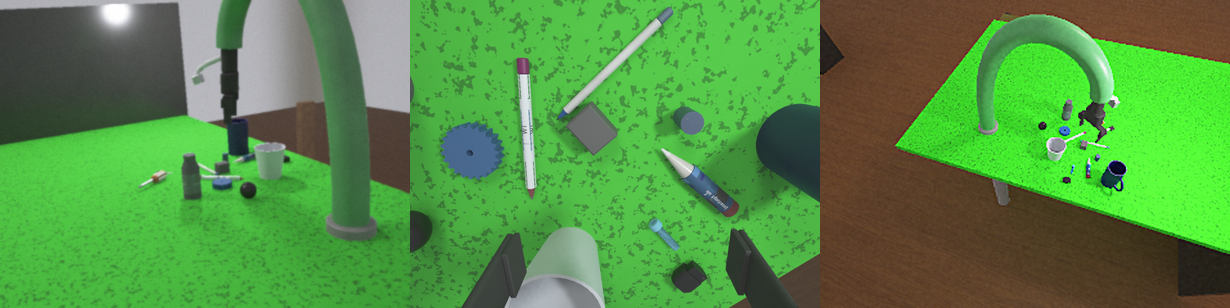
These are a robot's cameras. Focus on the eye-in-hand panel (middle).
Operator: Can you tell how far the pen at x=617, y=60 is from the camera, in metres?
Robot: approximately 0.222 m
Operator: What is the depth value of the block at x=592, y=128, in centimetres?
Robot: approximately 21.8 cm
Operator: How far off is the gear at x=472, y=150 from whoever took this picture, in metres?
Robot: approximately 0.238 m
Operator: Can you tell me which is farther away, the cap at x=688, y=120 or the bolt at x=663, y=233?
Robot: the bolt
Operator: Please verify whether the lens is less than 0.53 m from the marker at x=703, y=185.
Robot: yes
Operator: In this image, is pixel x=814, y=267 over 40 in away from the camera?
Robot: yes
